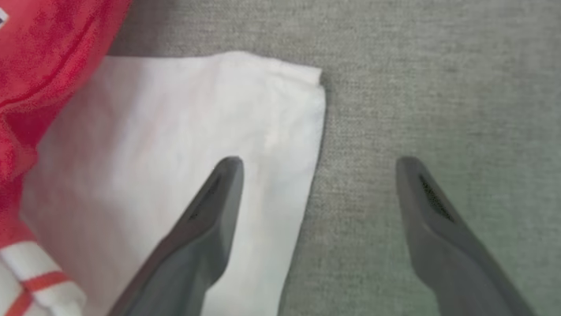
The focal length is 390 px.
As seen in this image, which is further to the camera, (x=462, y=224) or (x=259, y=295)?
(x=259, y=295)

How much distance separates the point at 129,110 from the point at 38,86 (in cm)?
3.0

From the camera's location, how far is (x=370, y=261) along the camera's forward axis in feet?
0.384

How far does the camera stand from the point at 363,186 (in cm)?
11.8

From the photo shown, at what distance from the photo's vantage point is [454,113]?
0.113m

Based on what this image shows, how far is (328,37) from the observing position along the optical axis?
12.2 centimetres

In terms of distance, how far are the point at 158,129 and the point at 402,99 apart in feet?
0.263

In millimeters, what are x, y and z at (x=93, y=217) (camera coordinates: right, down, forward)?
(-64, 20, 138)

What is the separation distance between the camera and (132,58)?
13.7cm

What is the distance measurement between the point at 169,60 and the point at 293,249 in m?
0.075

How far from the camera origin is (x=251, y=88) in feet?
0.400

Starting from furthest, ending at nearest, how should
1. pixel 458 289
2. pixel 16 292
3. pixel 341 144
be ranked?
pixel 341 144 > pixel 16 292 > pixel 458 289

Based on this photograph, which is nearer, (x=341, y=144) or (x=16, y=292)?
(x=16, y=292)

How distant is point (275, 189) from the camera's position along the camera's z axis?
12.1 centimetres

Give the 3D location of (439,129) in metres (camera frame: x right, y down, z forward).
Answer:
(0.048, -0.009, 0.114)

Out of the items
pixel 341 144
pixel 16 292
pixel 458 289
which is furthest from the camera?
pixel 341 144

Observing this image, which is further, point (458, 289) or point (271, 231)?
point (271, 231)

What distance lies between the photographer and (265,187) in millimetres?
121

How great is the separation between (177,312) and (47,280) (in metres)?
0.049

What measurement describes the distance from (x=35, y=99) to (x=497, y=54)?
13.5 centimetres

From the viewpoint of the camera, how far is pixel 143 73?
0.135 m

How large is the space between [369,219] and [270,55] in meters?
0.061

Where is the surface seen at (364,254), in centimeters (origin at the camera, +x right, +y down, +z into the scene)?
(2.6, 3.0, 11.8)
